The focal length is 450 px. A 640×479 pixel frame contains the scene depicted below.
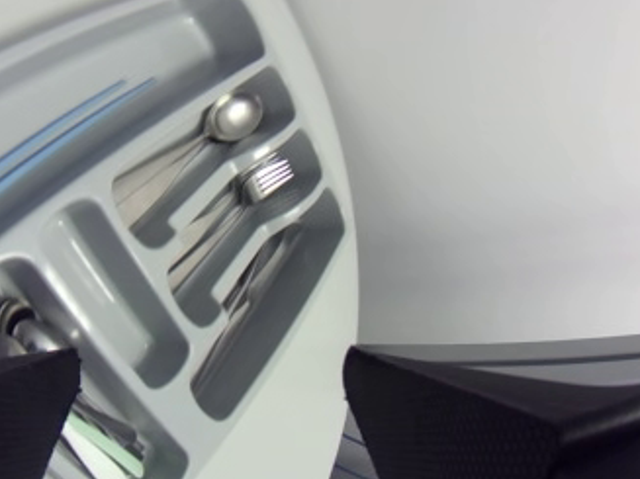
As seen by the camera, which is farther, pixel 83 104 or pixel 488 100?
pixel 488 100

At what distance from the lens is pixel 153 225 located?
281mm

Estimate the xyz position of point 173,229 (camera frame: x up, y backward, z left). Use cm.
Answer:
(0.6, -27.4, 9.3)

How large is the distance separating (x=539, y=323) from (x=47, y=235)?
803 millimetres

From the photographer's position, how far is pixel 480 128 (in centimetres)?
60.3

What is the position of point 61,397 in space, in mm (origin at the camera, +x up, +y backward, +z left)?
(-37, -84, 57)

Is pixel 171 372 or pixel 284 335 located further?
pixel 284 335

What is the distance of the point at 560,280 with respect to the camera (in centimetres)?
69.2

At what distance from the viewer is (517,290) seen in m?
0.737

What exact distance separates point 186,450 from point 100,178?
0.182m

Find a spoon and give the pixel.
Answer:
(202, 137)

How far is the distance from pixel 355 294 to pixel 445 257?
0.754ft

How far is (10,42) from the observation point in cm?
21.0

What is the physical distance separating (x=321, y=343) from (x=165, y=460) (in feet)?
0.893

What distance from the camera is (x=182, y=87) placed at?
1.130ft

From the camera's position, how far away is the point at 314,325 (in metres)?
0.500

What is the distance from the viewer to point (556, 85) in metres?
0.522

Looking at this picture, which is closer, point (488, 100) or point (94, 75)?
point (94, 75)
